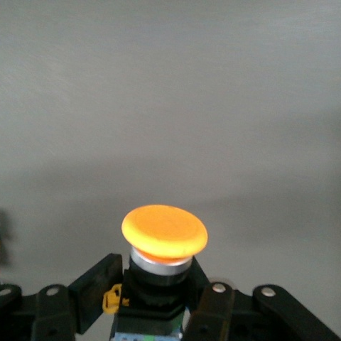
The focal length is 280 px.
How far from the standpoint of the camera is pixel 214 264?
311 millimetres

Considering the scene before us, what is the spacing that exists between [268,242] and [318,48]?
0.20 meters

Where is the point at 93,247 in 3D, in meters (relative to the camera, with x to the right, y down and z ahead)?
(-0.088, 0.088, 0.312)

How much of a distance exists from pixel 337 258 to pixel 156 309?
26.3 cm

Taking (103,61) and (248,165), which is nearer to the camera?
(103,61)

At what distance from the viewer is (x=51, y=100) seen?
0.885 feet

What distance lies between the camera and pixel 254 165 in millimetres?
277

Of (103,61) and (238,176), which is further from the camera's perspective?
(238,176)

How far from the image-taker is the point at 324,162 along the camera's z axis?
0.27m

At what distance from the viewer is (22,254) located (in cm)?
32.1

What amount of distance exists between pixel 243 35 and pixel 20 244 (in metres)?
0.33

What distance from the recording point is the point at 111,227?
30.4 centimetres

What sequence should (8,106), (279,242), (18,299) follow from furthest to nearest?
(279,242) → (8,106) → (18,299)

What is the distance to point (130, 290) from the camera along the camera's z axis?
0.12 metres

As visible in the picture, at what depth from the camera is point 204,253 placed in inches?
12.11

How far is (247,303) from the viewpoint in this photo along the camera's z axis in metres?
0.11

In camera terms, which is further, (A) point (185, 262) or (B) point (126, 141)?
(B) point (126, 141)

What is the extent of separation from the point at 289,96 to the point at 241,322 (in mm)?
216

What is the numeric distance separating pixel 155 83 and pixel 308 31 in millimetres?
141

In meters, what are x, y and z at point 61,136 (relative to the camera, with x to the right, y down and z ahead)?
(-0.111, -0.035, 0.279)

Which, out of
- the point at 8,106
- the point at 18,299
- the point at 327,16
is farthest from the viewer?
the point at 8,106

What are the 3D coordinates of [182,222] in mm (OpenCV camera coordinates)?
(5, 24, 127)

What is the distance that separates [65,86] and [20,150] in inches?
3.38
